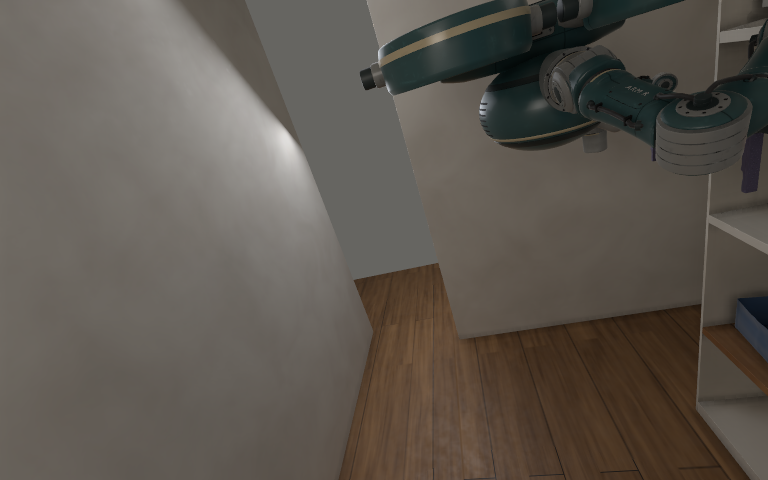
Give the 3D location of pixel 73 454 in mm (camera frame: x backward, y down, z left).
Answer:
(-734, 448, 648)

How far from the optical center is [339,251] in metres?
2.432

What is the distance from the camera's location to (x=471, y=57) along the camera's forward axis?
47.0cm

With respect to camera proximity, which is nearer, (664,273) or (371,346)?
(664,273)

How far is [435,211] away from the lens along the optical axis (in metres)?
2.020

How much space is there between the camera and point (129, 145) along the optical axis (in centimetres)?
102.2

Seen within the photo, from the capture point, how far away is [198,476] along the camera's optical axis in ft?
3.293

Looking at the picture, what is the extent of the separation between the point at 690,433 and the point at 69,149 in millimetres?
2377

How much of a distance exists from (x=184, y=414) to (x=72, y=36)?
106.9 cm

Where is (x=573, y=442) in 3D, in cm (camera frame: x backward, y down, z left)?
(-157.8, 90.9, -85.1)

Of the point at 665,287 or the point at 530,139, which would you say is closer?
the point at 530,139

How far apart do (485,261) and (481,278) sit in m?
0.120

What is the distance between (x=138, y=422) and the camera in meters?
0.876

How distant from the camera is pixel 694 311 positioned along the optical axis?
202.0cm

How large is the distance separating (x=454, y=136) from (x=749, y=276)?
1.289m

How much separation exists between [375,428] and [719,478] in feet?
4.781

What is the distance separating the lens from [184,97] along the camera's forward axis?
1.286 meters

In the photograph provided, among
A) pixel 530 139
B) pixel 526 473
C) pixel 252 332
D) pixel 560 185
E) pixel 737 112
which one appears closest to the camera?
pixel 737 112

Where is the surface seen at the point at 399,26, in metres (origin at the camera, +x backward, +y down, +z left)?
(-1.655, -1.005, -0.073)

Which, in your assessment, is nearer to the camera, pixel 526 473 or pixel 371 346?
pixel 526 473

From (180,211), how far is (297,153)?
3.508ft

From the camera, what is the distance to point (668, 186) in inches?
70.96

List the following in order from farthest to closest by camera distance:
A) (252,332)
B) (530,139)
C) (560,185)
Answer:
(560,185) > (252,332) > (530,139)
